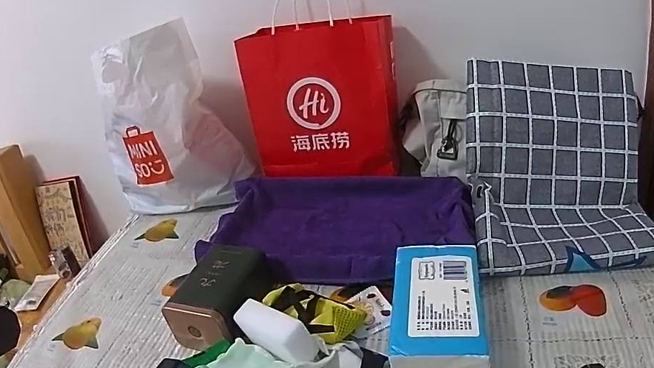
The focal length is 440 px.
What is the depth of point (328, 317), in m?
0.45
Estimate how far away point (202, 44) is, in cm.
72.7
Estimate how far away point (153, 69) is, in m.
0.56
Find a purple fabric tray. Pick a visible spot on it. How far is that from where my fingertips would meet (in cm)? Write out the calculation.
Where the fingertips would meet: at (384, 360), depth ~ 12.9 cm
Purple fabric tray: at (347, 227), depth ~ 64.1 cm
Forward = object depth - fingertip depth = 64.1 - 12.9 = 51.2 cm
Right of the fingertips ~ -5.0 cm
Down from the fingertips ~ -5.2 cm
Straight-line distance = sqrt(forward**2 + right**2 + down**2) = sqrt(51.2**2 + (-5.0)**2 + (-5.2)**2) = 51.7 cm
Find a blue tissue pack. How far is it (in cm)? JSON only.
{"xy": [438, 318], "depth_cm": 40.2}
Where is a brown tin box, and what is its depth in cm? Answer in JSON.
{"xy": [212, 296], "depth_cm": 44.7}
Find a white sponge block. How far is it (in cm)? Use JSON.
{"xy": [277, 330], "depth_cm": 40.4}
